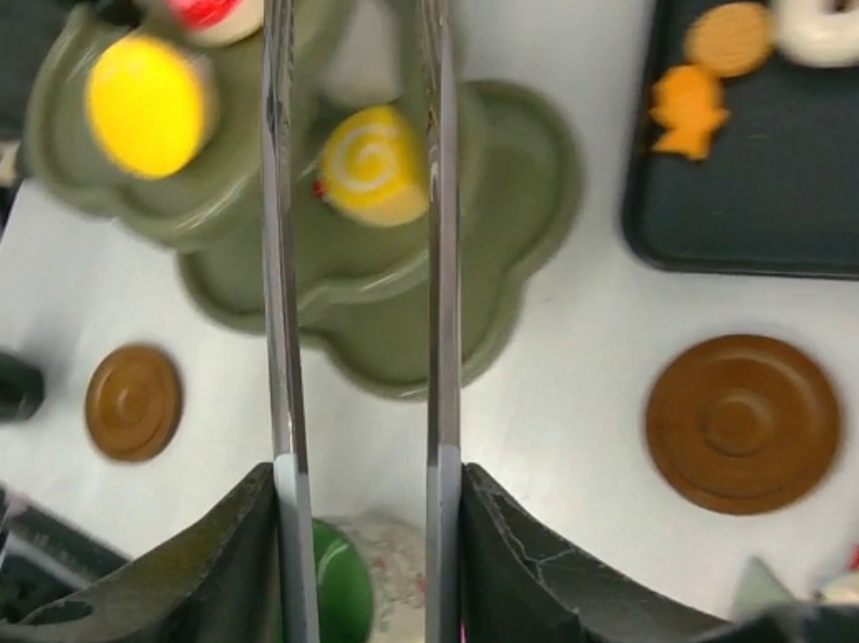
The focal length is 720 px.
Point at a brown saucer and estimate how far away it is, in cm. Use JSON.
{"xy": [743, 401], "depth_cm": 42.8}
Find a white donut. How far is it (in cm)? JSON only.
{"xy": [826, 37], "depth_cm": 41.5}
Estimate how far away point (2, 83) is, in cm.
57.5
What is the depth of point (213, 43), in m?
0.324
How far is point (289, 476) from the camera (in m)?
0.128
